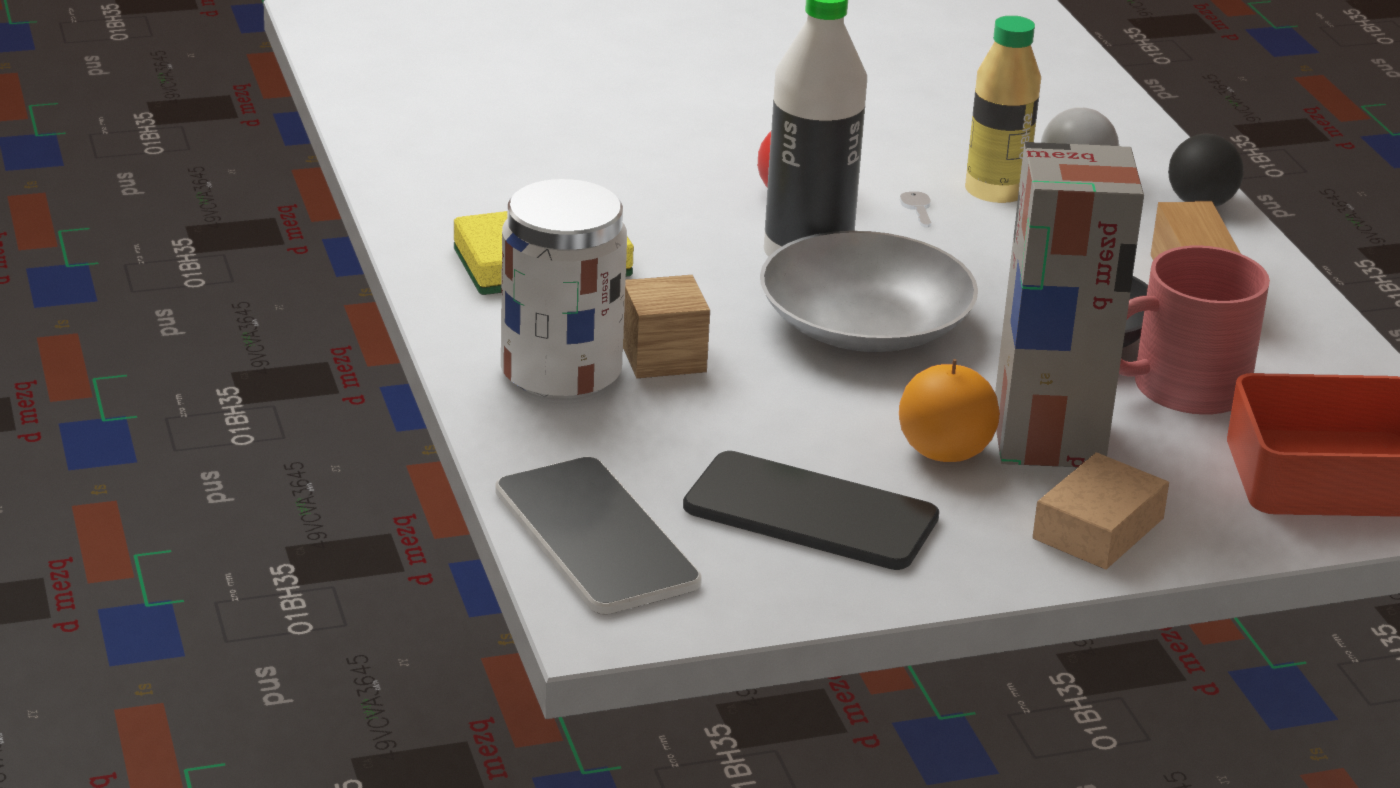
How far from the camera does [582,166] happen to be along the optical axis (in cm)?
222.5

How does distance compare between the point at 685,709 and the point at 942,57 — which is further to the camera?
the point at 685,709

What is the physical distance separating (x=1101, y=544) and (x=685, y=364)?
1.094ft

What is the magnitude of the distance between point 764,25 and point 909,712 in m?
0.828

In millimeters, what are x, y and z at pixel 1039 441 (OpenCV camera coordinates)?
(221, 31, 1880)

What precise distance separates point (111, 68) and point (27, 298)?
670 mm

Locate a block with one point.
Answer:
(666, 326)

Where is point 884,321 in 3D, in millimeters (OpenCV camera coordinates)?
(130, -51, 2034)

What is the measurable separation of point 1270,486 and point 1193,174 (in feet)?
1.326

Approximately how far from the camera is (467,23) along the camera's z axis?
244.0 centimetres

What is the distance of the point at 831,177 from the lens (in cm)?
206.2

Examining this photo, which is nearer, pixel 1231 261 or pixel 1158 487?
pixel 1158 487

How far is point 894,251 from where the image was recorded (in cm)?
208.1

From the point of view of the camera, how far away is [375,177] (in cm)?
219.3

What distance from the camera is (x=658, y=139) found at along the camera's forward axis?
7.449ft

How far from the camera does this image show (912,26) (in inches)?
97.54

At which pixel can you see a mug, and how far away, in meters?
(1198, 328), 1.922 meters

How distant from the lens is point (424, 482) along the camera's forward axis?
10.783ft

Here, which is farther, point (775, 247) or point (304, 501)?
point (304, 501)
